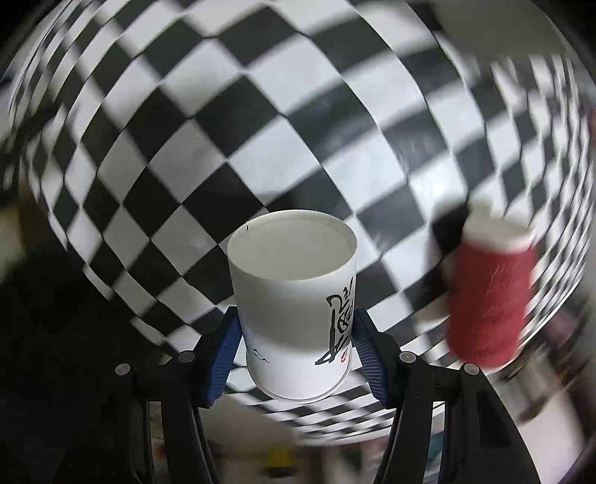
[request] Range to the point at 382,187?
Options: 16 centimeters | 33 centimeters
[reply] 16 centimeters
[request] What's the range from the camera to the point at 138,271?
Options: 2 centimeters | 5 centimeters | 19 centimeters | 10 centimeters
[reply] 19 centimeters
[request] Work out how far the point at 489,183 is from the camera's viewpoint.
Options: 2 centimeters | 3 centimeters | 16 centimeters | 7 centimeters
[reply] 16 centimeters
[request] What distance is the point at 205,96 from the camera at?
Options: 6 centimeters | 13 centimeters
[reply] 13 centimeters
